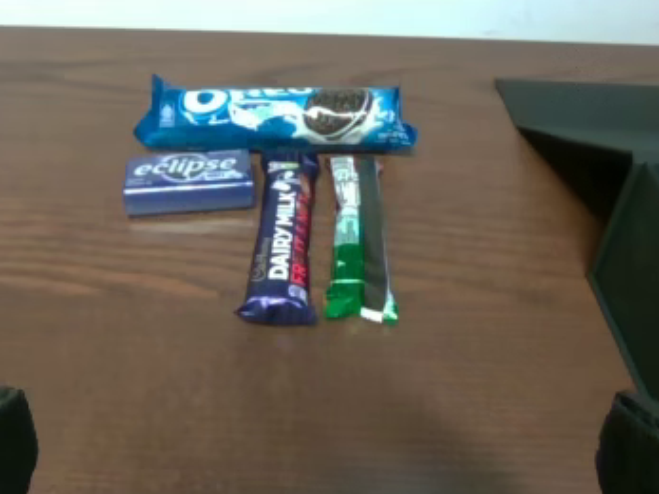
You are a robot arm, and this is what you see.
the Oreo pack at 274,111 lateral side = left
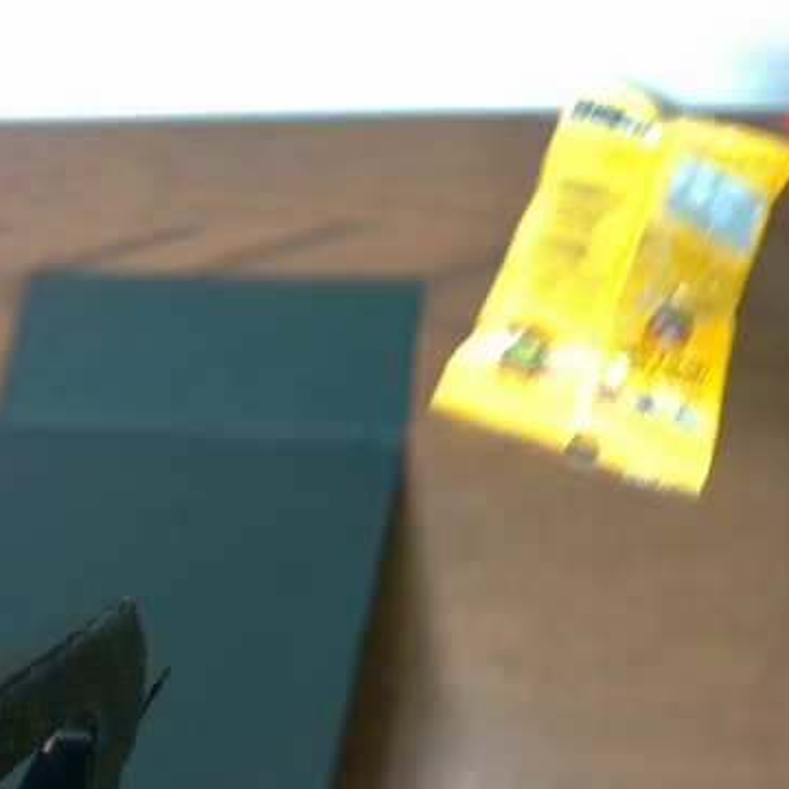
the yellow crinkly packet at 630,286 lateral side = right
